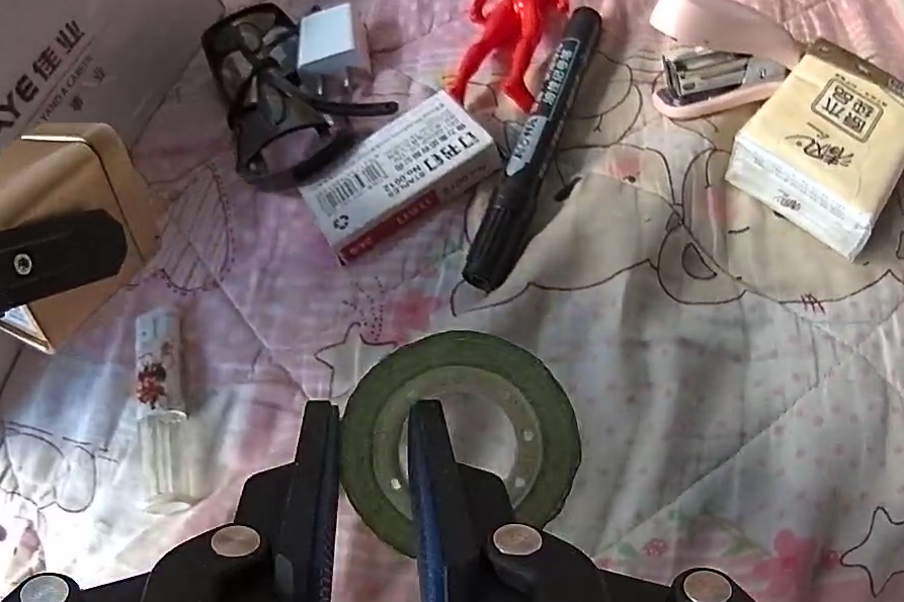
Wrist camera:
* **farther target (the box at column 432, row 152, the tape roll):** The box.
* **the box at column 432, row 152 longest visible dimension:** 2.7 in.
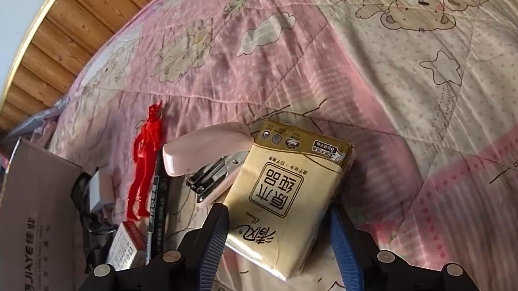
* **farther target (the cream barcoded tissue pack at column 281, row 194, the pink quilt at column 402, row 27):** The pink quilt.
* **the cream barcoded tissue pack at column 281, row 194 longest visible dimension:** 2.9 in.
